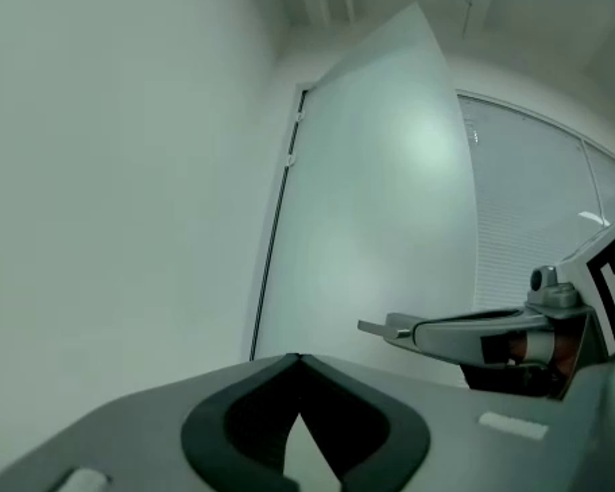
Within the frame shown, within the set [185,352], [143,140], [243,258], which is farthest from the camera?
[243,258]

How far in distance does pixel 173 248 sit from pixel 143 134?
0.425 meters

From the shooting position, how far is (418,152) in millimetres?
803

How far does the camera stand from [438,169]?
0.758 metres

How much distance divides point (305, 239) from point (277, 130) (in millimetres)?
716

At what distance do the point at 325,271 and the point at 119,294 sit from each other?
78.3 cm

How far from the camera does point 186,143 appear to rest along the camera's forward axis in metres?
0.701

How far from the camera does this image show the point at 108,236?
0.454 metres

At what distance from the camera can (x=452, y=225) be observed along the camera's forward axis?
69.1cm

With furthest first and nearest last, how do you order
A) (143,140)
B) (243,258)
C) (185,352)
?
1. (243,258)
2. (185,352)
3. (143,140)

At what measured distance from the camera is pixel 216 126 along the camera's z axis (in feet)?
2.750

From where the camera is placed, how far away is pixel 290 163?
3.564 ft

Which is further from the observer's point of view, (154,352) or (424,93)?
(424,93)

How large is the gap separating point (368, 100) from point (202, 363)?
5.126ft

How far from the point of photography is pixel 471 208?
26.47 inches

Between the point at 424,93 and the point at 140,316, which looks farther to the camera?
the point at 424,93

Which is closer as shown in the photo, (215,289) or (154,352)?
(154,352)

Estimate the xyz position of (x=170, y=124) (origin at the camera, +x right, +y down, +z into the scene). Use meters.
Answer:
(-0.499, -0.463, 0.612)

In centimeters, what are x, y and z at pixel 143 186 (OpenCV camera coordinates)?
(-54.1, -20.8, 55.4)

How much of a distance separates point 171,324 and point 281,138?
111.9 cm

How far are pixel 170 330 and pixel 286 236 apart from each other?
26.38 inches

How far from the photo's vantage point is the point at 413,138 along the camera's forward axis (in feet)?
2.687

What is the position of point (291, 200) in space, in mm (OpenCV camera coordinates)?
(-78, -235, 1028)
